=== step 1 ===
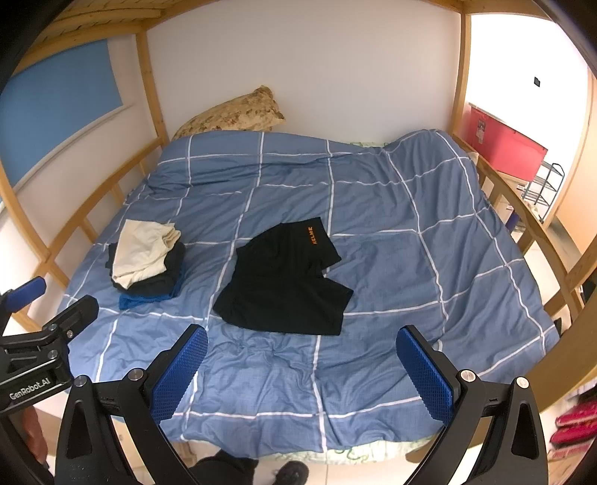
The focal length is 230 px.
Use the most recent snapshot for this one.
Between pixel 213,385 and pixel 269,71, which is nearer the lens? Pixel 213,385
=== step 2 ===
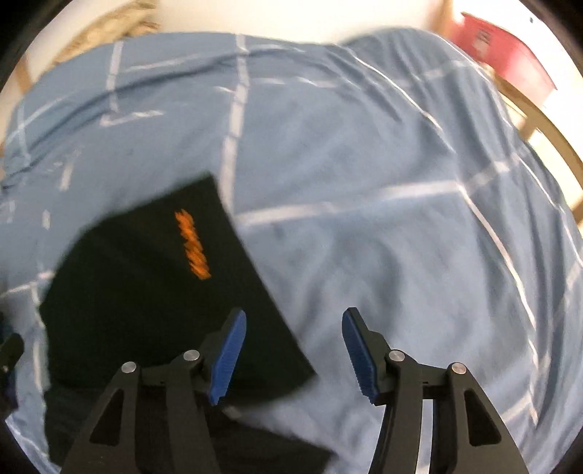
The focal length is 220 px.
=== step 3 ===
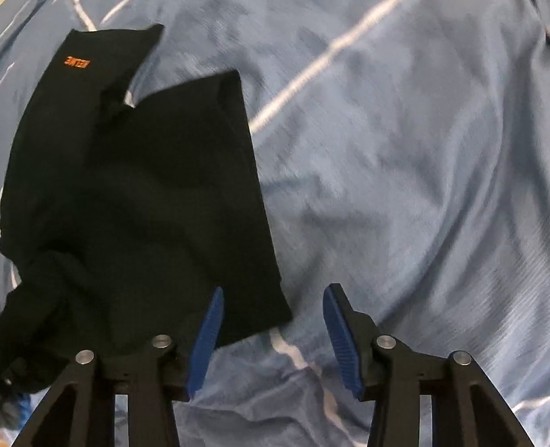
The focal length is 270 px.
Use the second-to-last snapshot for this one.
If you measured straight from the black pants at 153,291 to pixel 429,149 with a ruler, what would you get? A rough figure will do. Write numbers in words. Three hundred eighty-one millimetres
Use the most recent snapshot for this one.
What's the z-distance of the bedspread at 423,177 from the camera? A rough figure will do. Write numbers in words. One hundred nineteen millimetres
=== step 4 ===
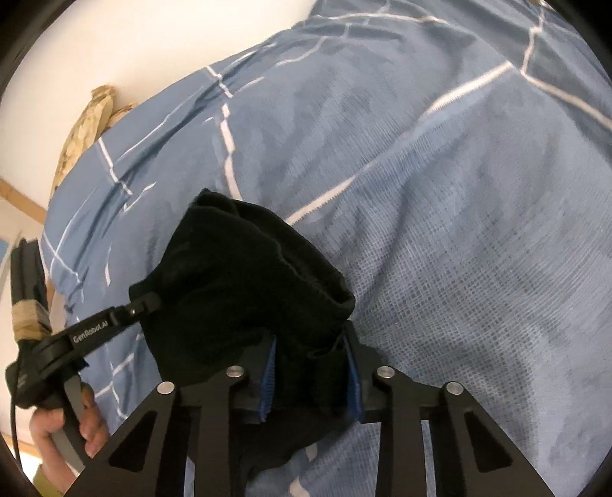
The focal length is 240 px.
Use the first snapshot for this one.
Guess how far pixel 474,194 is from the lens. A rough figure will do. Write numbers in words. Seven hundred fifty-six millimetres
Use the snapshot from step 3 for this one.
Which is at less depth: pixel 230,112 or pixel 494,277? Pixel 494,277
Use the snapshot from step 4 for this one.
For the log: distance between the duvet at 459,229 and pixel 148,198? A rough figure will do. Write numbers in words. Four hundred fifteen millimetres
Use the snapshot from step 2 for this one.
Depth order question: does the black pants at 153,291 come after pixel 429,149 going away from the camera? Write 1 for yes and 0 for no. 0
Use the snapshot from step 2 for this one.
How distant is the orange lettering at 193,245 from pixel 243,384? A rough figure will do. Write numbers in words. One hundred twenty-seven millimetres
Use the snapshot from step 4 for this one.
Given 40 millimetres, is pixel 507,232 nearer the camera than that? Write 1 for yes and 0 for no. 0
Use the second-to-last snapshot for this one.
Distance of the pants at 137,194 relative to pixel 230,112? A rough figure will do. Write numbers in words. Seventy-nine millimetres
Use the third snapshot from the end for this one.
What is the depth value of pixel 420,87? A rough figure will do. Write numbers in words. Three hundred thirty-one millimetres
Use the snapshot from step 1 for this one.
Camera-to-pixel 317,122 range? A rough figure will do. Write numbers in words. One thousand one hundred sixty-seven millimetres
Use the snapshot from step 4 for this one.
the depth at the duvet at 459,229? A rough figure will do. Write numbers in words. One hundred millimetres
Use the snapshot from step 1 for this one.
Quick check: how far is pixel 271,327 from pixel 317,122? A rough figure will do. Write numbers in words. One thousand one hundred forty-six millimetres
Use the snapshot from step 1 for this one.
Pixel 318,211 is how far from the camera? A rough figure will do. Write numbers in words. Eight hundred one millimetres
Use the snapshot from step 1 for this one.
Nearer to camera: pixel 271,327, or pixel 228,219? Pixel 271,327
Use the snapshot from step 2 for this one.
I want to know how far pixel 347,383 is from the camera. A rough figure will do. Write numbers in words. One hundred forty-eight millimetres
